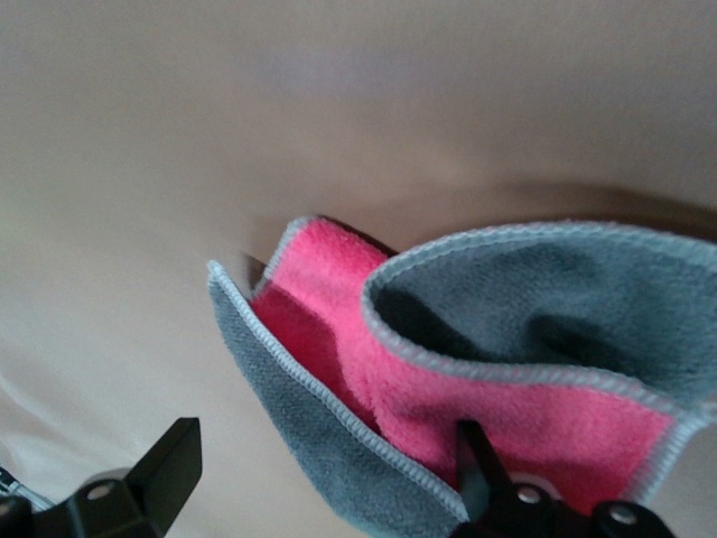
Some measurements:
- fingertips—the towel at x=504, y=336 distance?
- Approximately 7.2 cm
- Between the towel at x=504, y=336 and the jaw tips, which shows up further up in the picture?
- The towel at x=504, y=336
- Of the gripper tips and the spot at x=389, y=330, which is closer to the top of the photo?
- The spot at x=389, y=330
